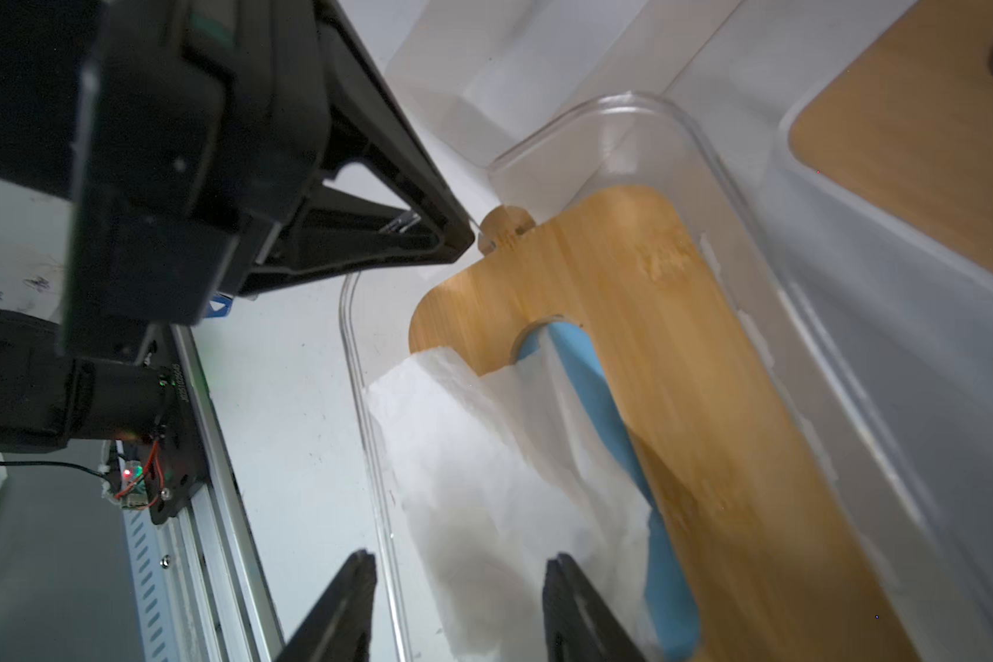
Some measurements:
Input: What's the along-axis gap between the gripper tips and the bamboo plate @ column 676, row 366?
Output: 0.041 m ahead.
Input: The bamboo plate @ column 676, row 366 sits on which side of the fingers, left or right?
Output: Should be right.
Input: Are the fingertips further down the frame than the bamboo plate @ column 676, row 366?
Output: Yes.
